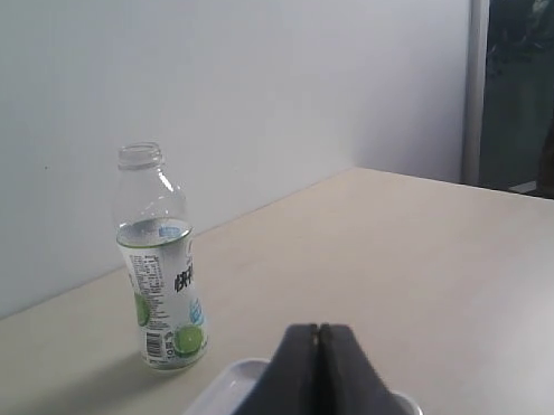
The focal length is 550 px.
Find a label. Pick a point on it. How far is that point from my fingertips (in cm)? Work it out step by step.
Where the fingertips would meet: pixel (325, 366), depth ≈ 12.0 cm
Label: pixel (169, 313), depth ≈ 53.3 cm
Forward = object depth − fingertip depth = 53.3 − 12.0 = 41.3 cm
Right of the fingertips ≈ -14.4 cm
Down from the fingertips ≈ 5.9 cm
Total distance = √(forward² + right² + down²) = √(41.3² + (-14.4)² + 5.9²) = 44.1 cm
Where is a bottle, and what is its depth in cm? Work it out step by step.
Location: (155, 229)
Edges: (141, 144), (173, 369)
Apparent size = √((173 − 141)² + (369 − 144)²) = 227 px
Physical size ≈ 22.4 cm
Depth = focal length × physical size / apparent size = 550 × 22.4 / 227 = 54.3 cm
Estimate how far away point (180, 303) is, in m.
0.536
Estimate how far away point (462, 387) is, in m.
0.510
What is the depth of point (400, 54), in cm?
122.4
